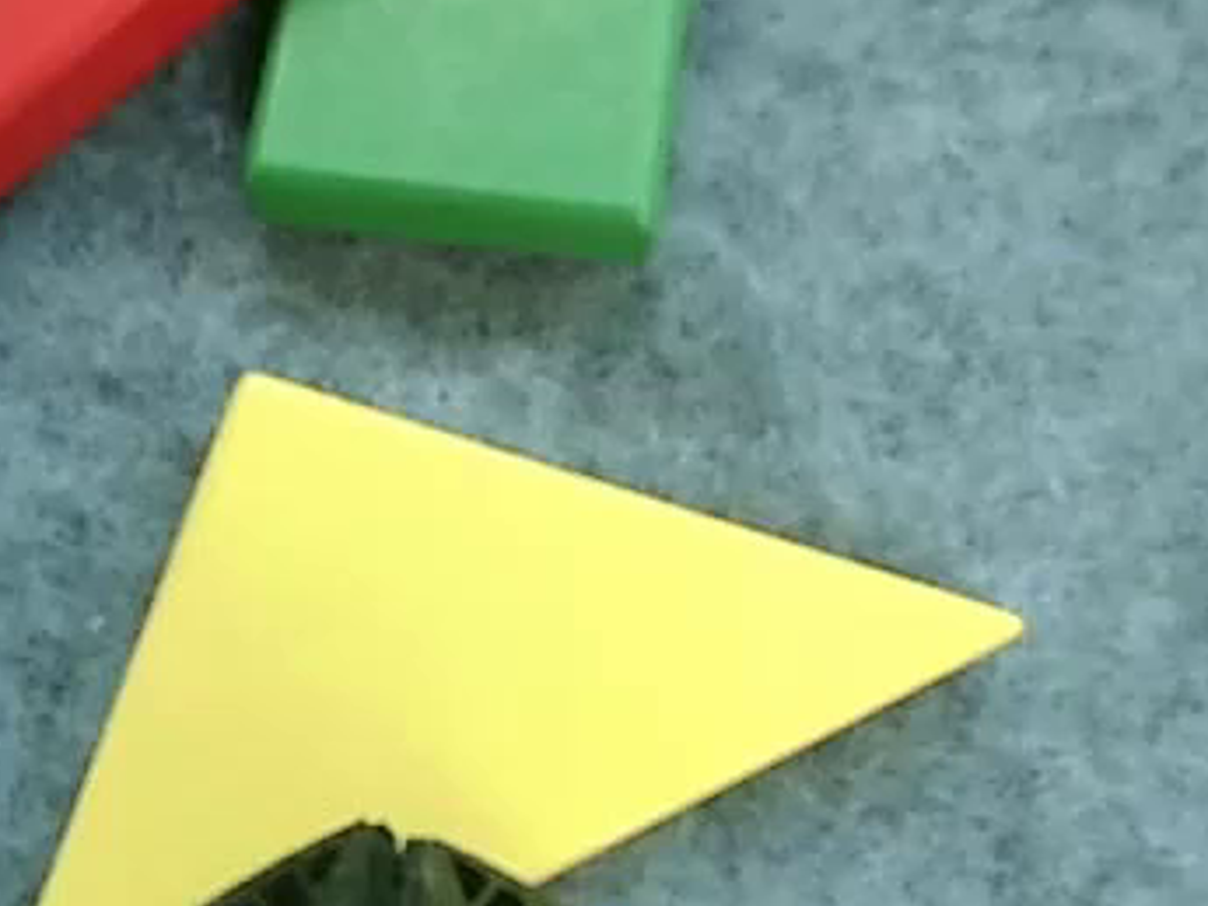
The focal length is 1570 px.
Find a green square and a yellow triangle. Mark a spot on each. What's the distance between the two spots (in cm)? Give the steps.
Green square: pixel (474, 57), depth ~ 13.2 cm
Yellow triangle: pixel (418, 627), depth ~ 12.7 cm
Offset across the image ~ 4.8 cm
Depth offset = 13.2 - 12.7 = 0.5 cm
Distance = sqrt(offset across the image**2 + depth offset**2) = sqrt(4.8**2 + 0.5**2) = 4.8 cm
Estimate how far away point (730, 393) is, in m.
0.138
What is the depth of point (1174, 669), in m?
0.136
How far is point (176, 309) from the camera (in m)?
0.138
